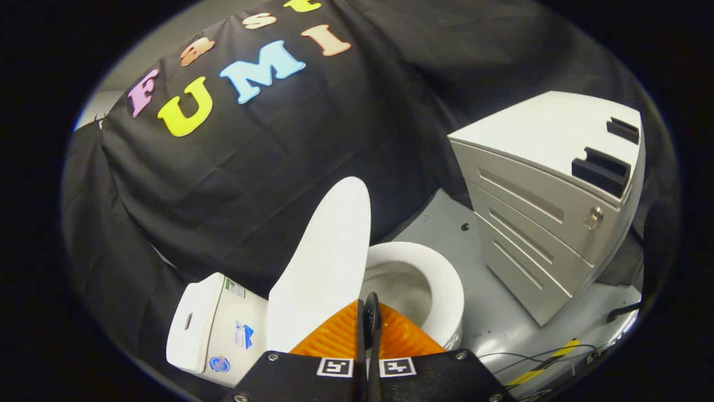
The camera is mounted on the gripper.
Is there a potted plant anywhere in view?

No, there isn't one.

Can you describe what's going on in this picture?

A gripper with orange fingers is in front of a white toilet in a space draped with black cloth. A pale cabinet with drawers stands to the right on a grey floor. Colourful letters are fixed to the cloth at the upper left.

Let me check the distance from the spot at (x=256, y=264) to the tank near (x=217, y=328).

~80.2 centimetres

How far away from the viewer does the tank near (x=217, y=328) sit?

~27.0 centimetres

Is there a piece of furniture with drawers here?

Yes, a pale cabinet with drawers stands on the right.

